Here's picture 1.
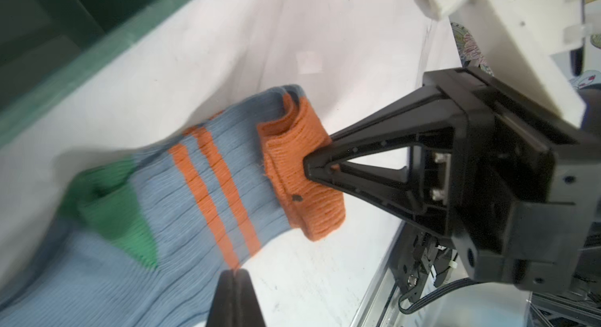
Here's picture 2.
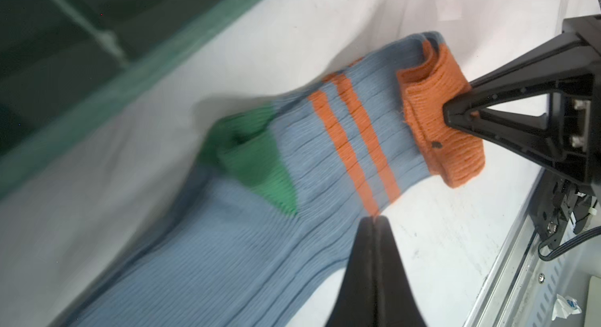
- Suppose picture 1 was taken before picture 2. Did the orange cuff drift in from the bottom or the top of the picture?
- The bottom
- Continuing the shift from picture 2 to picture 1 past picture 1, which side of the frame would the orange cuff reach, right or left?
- Left
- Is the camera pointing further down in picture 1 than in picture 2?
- No
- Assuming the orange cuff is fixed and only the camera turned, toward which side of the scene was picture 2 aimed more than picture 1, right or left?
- Left
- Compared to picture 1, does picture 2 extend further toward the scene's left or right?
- Left
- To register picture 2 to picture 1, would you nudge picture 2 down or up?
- Down
